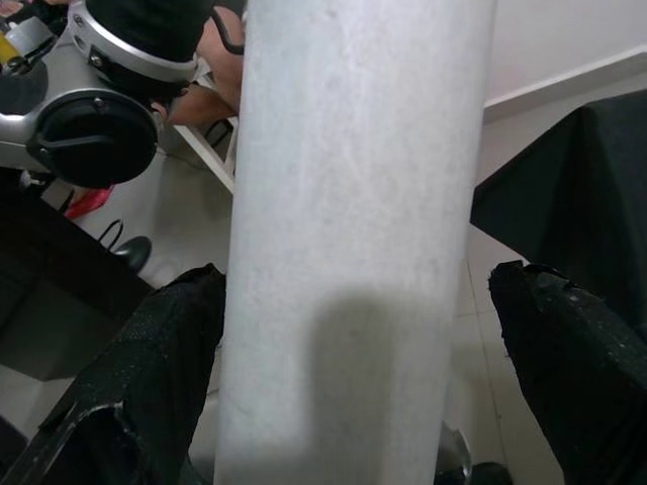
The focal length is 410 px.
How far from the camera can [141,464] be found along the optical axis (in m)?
0.063

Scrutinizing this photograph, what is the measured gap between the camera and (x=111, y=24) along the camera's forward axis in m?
0.215

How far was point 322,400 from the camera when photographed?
0.067 meters

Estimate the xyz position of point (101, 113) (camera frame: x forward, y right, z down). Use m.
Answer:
(0.227, -0.125, -0.070)

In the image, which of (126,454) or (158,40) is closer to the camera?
(126,454)

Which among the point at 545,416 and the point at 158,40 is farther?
the point at 158,40

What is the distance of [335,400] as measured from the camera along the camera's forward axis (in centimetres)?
6.7

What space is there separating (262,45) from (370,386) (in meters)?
0.060

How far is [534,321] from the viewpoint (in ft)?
0.263

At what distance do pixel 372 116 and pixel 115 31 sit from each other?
0.214m

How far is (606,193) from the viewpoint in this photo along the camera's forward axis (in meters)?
0.221

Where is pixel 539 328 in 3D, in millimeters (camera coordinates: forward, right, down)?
(79, 42, 18)

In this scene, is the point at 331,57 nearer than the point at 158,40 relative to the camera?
Yes

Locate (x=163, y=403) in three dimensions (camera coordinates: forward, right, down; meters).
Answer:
(0.069, -0.027, 0.028)

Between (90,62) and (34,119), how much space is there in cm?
4.5

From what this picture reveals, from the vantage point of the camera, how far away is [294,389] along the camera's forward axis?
68 millimetres

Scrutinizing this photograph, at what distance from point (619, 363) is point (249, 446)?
0.061 metres

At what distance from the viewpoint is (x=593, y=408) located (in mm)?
66

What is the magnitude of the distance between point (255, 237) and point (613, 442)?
6.4cm

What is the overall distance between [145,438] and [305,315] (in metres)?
0.031

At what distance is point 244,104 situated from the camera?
0.072 m
